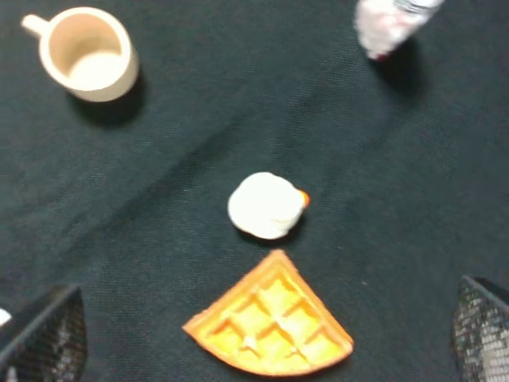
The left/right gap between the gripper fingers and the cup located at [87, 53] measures 11.7 cm left.
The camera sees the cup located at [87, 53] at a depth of 35.5 cm.
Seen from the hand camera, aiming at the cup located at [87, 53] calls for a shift up.
